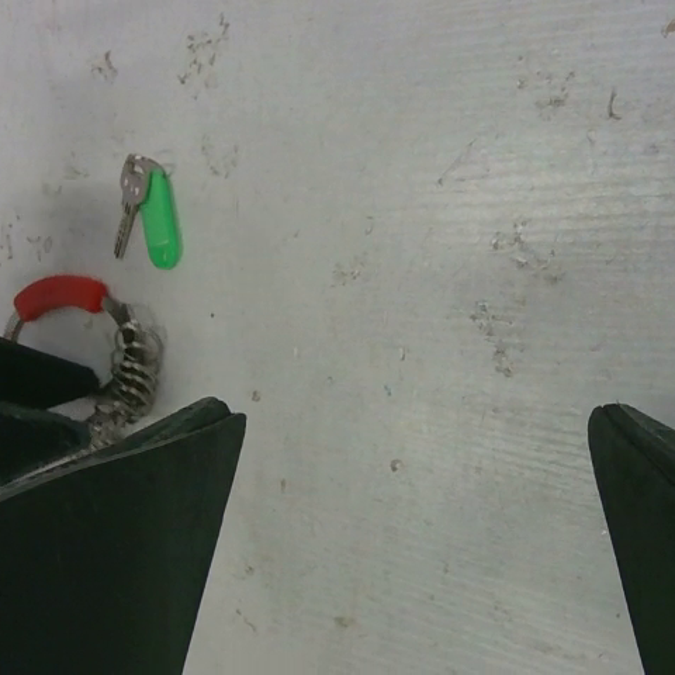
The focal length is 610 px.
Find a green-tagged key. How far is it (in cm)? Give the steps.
Pixel: (149, 203)
Endpoints: (148, 251), (155, 161)
Apparent span = √((155 - 148)² + (251 - 161)²) = 90 px
Physical span ≈ 4.4 cm
Distance from the camera = focal length × physical span / apparent span = 610 × 4.4 / 90 = 29.8 cm
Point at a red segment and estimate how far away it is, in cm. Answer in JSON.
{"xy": [58, 291], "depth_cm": 34.1}
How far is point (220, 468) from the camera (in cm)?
13.8
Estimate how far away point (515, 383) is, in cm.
22.4
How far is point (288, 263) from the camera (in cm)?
26.7
